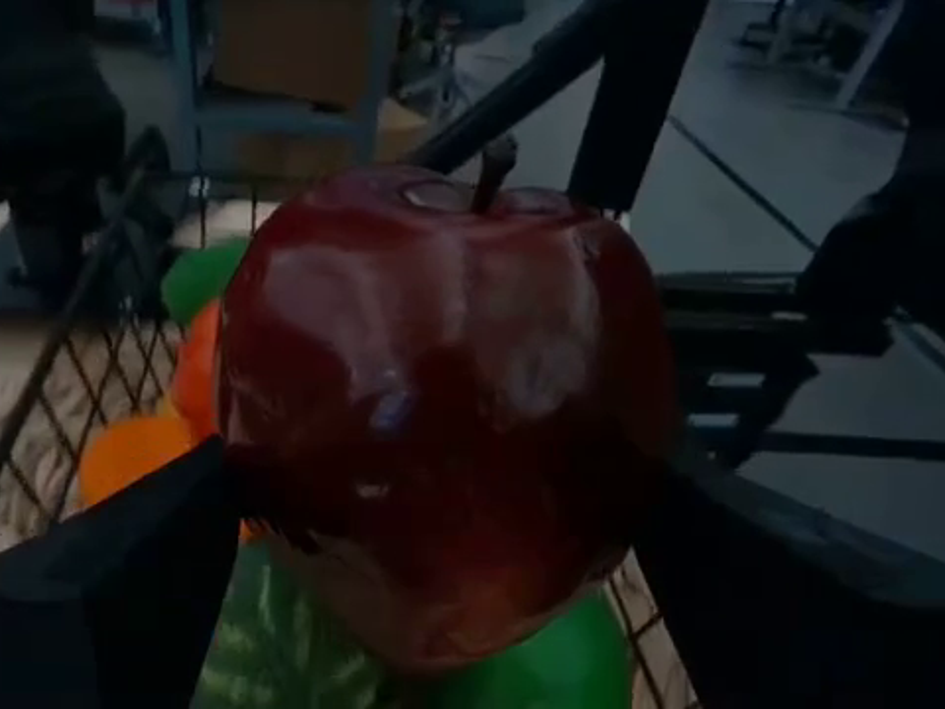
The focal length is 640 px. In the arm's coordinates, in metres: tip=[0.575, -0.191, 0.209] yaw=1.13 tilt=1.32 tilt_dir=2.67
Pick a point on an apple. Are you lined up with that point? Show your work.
Apple: at (440, 402)
Spot straight below the gripper: (443, 471)
Error right in the picture ≈ -0.007 m
Error up in the picture ≈ -0.019 m, after correcting for the viewing angle (in raw pixels, the point is above the landing spot)
Picture right, in the arm's axes = (cos(yaw), sin(yaw)) = (cos(1.13), sin(1.13)) = (0.427, 0.904)
Picture up, in the arm's axes = (-sin(yaw), cos(yaw)) = (-0.904, 0.427)
Move = error right · picture right + error up · picture up = -0.007 · (0.427, 0.904) + (-0.019) · (-0.904, 0.427) = (0.014, -0.014) m
Target = tip + move = (0.575, -0.191) + (0.014, -0.014) = (0.589, -0.205) m
Distance to move = √(0.014² + (-0.014)²) = 0.01980 m
Lined up (within 0.02 m)? 0.01980 < 0.02, so yes
